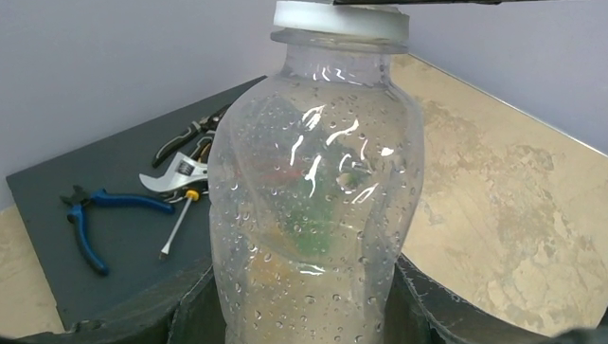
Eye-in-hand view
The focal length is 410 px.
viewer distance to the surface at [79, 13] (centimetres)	55.6
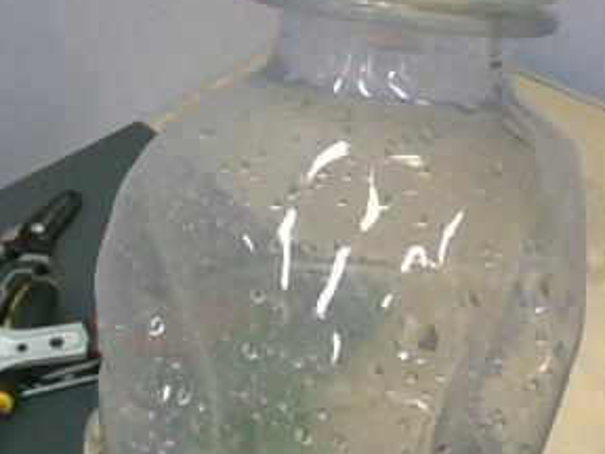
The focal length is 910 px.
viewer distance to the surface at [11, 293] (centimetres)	63.4
